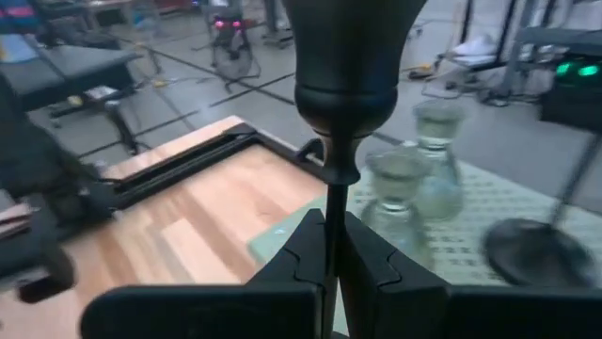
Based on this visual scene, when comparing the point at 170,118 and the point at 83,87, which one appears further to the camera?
the point at 170,118

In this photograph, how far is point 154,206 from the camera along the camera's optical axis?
22.01 inches

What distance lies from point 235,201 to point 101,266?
22.3 centimetres

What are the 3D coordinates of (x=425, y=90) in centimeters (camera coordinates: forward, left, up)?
(283.1, -114.8, 74.5)

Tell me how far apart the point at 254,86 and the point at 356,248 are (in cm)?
358.5

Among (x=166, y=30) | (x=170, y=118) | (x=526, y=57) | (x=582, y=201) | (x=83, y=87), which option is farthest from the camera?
(x=166, y=30)

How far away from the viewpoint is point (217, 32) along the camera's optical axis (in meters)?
3.986

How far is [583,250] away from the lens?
22.1 centimetres

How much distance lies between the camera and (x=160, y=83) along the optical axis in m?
3.840

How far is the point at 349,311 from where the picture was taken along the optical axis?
0.261 ft

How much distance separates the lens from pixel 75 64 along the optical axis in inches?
37.41

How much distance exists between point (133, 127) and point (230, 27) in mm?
1964

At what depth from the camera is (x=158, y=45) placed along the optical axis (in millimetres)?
5093

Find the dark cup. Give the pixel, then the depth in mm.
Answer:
[348,47], 67 mm

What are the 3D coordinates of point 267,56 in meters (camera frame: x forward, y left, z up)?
(4.364, 0.489, 1.643)

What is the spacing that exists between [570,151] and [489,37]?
163.3cm

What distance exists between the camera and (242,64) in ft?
12.253

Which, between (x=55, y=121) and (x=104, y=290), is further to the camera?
(x=55, y=121)
